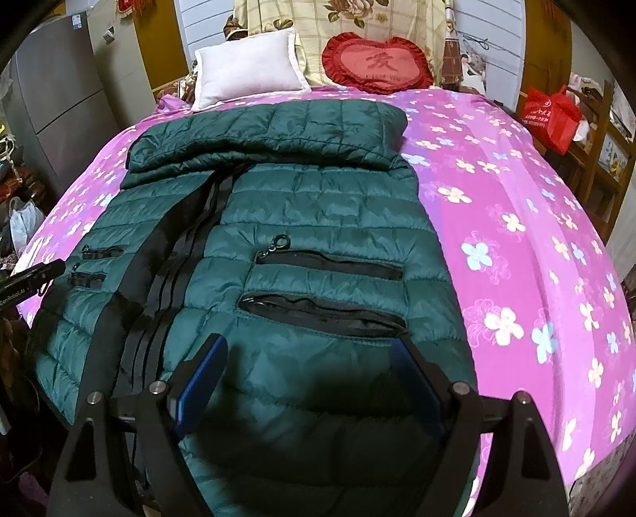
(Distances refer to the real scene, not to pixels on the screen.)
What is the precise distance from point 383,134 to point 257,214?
0.182 metres

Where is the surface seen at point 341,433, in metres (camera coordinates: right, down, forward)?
(0.017, 0.080, 0.101)

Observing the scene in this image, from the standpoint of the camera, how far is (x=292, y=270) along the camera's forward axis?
171mm

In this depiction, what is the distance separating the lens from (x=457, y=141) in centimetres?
36.3

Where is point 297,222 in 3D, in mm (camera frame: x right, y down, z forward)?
(-8, -42, 203)

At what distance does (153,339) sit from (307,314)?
10.7 cm

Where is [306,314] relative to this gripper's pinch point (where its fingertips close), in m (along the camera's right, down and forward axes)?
(-0.001, -0.011, 0.017)

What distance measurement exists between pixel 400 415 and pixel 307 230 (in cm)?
14.9

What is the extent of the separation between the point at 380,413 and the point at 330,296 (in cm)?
7.9

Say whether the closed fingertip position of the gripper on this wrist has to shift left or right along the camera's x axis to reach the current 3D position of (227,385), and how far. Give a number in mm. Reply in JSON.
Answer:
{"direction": "left", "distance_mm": 44}

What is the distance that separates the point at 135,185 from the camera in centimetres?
29.5

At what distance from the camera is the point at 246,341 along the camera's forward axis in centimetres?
13.2

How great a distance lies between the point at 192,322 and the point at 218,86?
0.863 metres

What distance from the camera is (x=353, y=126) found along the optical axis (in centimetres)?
25.6

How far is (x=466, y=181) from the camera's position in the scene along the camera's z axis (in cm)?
27.5

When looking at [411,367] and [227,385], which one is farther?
[227,385]

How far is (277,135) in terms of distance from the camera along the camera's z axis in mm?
250

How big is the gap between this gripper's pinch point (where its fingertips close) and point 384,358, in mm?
43

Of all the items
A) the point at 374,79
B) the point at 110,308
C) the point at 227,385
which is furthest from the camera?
the point at 374,79

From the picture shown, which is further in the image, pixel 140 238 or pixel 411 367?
pixel 140 238

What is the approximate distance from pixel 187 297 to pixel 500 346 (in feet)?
0.803

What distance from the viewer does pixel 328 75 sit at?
0.762 meters

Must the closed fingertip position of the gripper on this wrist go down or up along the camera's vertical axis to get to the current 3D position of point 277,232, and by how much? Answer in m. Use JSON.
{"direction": "up", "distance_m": 0.068}

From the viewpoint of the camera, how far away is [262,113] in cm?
28.5

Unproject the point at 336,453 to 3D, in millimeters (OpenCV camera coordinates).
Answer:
(14, 89, 94)

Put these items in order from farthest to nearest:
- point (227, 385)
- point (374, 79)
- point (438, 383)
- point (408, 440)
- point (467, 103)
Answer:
point (374, 79)
point (467, 103)
point (227, 385)
point (408, 440)
point (438, 383)

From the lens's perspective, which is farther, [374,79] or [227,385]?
[374,79]
